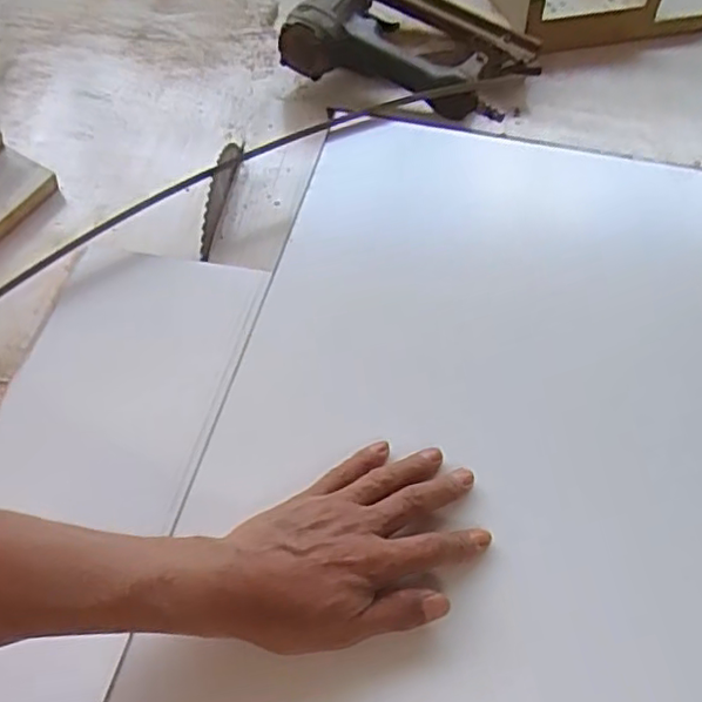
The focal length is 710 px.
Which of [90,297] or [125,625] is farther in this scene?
[90,297]

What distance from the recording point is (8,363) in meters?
0.523

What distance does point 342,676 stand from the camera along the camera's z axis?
0.378 m

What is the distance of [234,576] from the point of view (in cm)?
34.2

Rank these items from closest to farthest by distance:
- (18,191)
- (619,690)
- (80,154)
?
(619,690) < (18,191) < (80,154)

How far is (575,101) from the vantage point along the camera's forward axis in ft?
2.353

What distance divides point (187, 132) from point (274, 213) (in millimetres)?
137

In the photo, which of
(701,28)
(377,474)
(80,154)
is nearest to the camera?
(377,474)

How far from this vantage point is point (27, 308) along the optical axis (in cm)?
54.3

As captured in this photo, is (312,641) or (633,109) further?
(633,109)

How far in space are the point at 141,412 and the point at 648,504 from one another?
1.267 feet

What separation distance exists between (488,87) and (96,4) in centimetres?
44.5

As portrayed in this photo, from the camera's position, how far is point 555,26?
767 millimetres

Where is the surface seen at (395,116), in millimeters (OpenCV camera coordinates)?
(39, -209, 654)

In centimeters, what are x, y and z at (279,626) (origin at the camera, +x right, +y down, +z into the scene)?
(-3.6, 13.8, 34.5)

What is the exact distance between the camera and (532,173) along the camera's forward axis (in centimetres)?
63.6

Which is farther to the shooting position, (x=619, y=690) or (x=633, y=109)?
(x=633, y=109)

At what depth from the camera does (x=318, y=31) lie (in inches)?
27.18

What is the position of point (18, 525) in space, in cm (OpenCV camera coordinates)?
(-14.7, 7.7, 30.5)

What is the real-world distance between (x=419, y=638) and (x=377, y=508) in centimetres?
7.2

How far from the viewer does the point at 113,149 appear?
0.670 meters

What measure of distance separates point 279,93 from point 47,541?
0.548 metres

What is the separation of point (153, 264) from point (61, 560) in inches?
12.13
